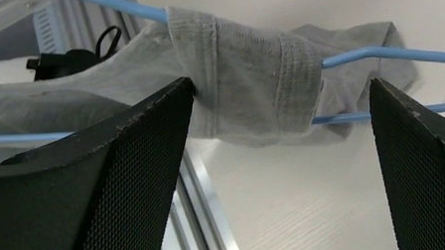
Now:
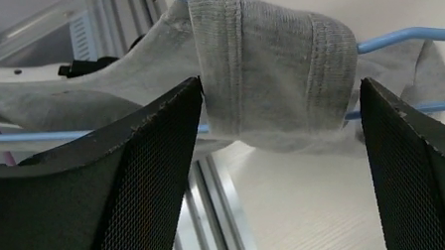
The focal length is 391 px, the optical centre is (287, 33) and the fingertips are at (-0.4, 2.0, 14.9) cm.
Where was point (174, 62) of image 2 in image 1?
[153, 67]
